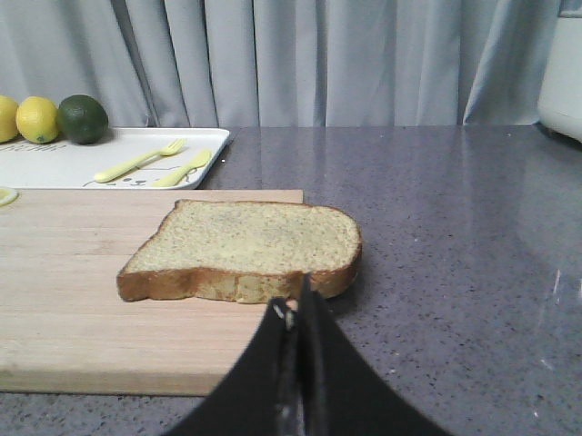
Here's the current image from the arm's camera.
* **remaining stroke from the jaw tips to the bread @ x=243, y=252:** 15.5 cm
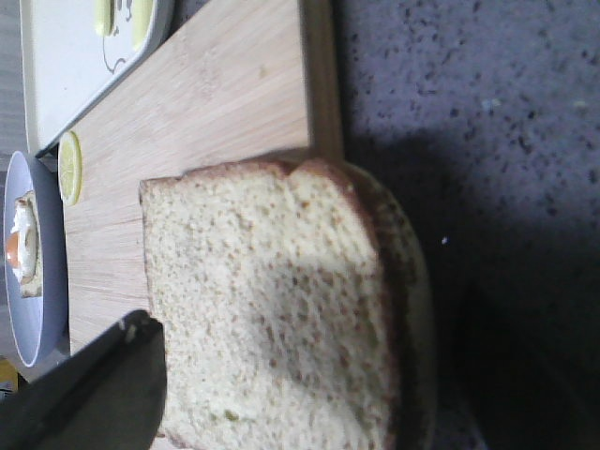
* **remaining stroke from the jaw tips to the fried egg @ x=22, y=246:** 31.5 cm
